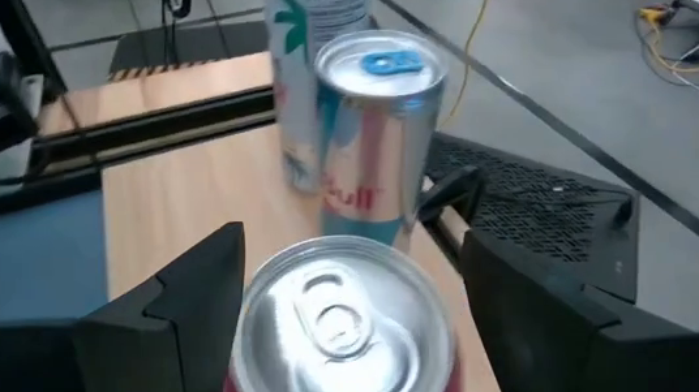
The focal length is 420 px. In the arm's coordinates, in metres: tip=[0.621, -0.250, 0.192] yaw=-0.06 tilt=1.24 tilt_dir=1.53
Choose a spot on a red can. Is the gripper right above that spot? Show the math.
Red can: at (344, 343)
Going straight down, the gripper lands at: (359, 272)
Offset right in the image: about -0.005 m
Offset up in the image: about -0.020 m
Image right, in the arm's axes = (cos(yaw), sin(yaw)) = (cos(-0.06), sin(-0.06)) = (0.998, -0.060)
Image up, in the arm's axes = (-sin(yaw), cos(yaw)) = (0.060, 0.998)
Move = offset right * image right + offset up * image up = -0.005 * (0.998, -0.060) + (-0.020) * (0.060, 0.998) = (-0.006, -0.020) m
Goal = tip + move = (0.621, -0.250) + (-0.006, -0.020) = (0.615, -0.270) m
Length of the move = sqrt((-0.006)^2 + (-0.020)^2) = 0.021 m
Lined up (within 0.02 m)? 0.021 >= 0.02, so no
